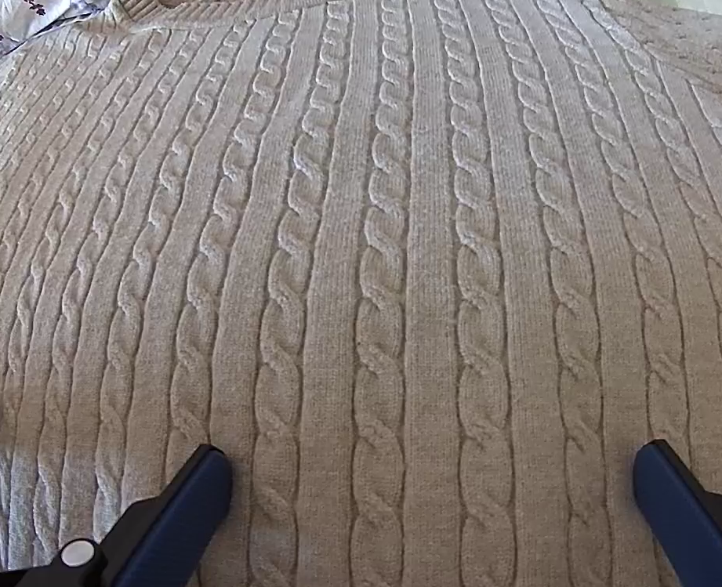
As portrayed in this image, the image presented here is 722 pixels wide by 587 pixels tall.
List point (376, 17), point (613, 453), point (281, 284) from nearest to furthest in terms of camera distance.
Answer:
1. point (613, 453)
2. point (281, 284)
3. point (376, 17)

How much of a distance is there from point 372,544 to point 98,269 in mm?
127

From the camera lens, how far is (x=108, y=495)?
0.112m

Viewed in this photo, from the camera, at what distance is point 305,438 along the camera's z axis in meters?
0.116

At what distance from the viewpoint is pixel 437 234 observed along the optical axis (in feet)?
0.471

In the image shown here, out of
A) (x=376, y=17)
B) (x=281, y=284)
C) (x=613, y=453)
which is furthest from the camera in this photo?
(x=376, y=17)

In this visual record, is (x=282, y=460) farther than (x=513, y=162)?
No

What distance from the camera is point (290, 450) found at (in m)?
0.115

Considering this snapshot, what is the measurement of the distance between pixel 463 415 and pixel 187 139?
6.04 inches

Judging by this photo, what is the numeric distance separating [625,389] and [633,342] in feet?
0.049

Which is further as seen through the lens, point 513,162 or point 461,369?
point 513,162

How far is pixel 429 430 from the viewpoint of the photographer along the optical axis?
0.113 m

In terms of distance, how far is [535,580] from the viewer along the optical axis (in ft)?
0.296

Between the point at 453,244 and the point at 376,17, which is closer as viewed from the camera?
the point at 453,244

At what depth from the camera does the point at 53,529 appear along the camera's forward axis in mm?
107

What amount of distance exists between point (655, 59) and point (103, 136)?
0.902ft

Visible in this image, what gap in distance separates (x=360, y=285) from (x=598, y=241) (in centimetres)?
7.5

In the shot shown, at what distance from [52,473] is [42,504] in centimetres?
1.0

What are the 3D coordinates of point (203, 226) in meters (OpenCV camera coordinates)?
(-0.054, -0.023, 0.157)

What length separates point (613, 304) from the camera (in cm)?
12.5

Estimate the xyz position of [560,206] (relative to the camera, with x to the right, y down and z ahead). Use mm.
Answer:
(64, -29, 145)

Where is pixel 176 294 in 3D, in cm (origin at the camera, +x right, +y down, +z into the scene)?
(-5.8, -0.1, 14.3)

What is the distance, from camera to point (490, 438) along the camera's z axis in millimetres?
110
